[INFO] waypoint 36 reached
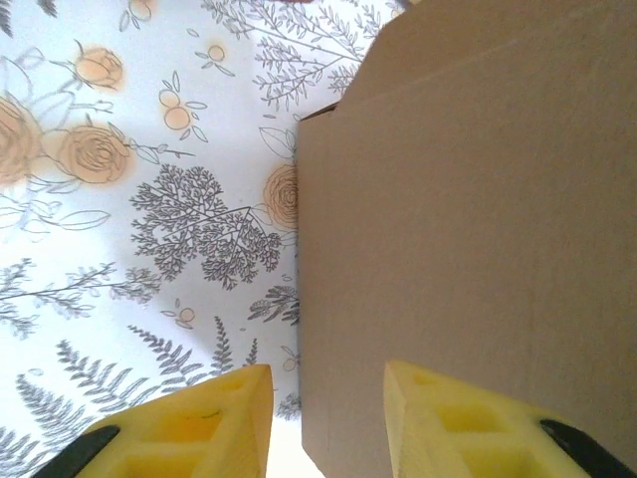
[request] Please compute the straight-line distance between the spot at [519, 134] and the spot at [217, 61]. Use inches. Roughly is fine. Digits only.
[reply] 7
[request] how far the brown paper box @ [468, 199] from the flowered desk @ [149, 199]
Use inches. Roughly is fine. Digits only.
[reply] 6
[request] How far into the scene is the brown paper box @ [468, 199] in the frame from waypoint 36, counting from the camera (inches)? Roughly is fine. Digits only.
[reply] 4
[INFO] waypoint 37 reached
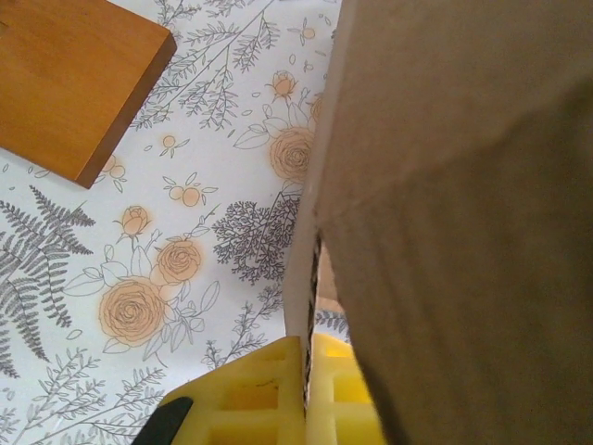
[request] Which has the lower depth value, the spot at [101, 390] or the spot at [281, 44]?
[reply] spot at [101, 390]
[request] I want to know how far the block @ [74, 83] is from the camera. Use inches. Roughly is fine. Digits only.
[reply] 9
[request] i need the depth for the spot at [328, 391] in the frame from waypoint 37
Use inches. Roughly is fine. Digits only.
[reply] 3
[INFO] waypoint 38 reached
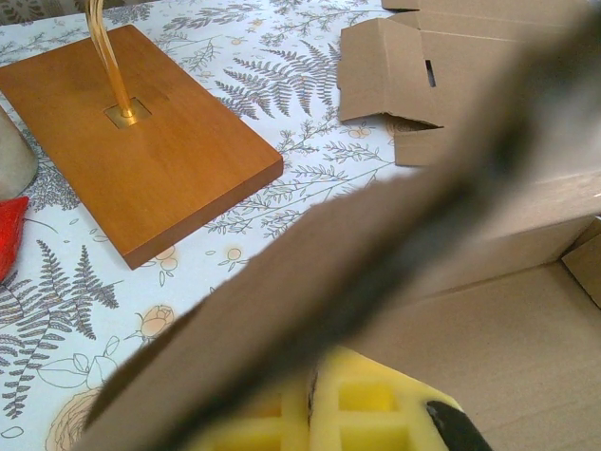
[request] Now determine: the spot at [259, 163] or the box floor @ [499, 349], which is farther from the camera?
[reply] spot at [259, 163]
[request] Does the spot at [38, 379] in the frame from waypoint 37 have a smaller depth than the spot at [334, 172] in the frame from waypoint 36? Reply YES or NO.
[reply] NO.
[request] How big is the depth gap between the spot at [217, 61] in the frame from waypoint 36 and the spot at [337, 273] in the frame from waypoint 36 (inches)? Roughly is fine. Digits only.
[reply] 1
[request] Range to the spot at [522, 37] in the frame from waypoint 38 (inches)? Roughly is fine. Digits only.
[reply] 15
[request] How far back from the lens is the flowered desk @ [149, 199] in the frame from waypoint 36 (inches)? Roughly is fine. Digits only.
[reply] 8
